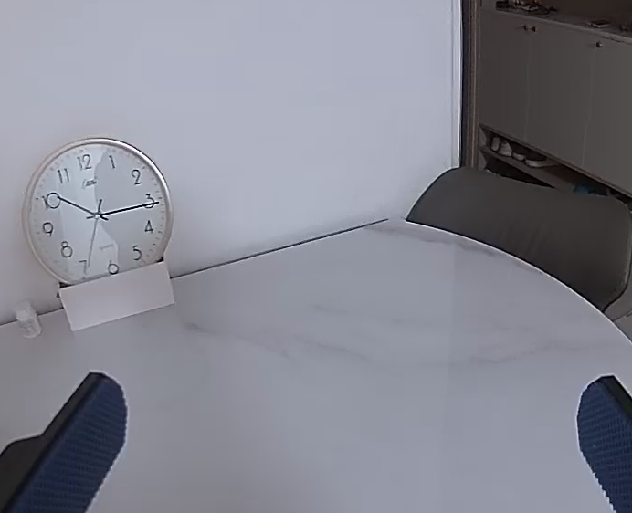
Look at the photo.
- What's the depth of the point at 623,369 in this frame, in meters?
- 0.713 meters
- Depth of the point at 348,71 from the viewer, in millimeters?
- 993 millimeters
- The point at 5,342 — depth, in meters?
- 0.881 meters
